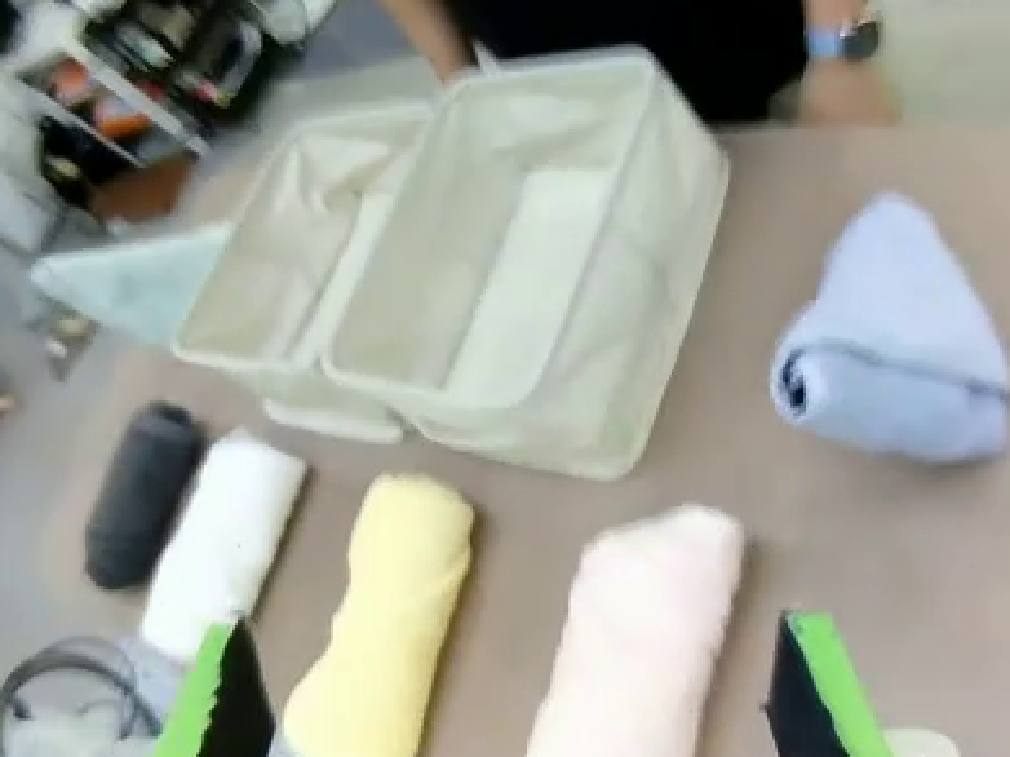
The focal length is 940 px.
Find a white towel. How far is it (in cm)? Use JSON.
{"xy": [226, 541], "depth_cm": 78.9}
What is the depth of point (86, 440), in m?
1.14
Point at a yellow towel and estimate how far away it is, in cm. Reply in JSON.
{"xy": [357, 709], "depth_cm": 62.6}
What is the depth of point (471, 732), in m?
0.65
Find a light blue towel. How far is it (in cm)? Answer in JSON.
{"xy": [892, 365], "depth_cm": 45.0}
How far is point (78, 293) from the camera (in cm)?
106.4
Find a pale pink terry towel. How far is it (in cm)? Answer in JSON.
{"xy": [616, 729], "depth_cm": 51.4}
